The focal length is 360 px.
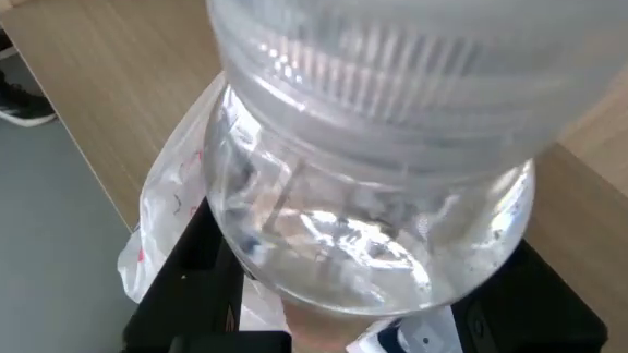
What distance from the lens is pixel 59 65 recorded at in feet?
1.406

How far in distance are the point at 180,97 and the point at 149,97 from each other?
36mm

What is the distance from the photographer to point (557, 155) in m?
0.405

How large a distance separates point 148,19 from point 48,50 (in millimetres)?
130

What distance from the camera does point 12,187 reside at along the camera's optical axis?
972 millimetres

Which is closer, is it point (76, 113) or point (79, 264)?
point (76, 113)

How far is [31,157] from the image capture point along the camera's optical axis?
1012 mm

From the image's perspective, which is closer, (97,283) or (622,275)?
(622,275)

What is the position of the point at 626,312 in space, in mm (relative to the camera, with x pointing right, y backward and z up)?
(324, -374, -141)

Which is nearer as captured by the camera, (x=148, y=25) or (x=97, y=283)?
(x=148, y=25)

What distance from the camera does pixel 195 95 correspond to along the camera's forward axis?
1.415 feet

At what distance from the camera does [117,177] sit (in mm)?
375

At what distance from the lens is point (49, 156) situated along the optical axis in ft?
3.335

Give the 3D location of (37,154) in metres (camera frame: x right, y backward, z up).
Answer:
(-0.814, -1.018, 0.066)

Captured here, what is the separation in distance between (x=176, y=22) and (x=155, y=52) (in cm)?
6.0

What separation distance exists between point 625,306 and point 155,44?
0.622 metres

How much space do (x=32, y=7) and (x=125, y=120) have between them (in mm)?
237

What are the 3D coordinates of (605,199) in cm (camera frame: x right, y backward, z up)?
(31.2, -38.7, -2.5)

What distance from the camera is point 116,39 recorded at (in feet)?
1.499

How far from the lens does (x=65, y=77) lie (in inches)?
16.59

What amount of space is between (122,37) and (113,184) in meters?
0.215
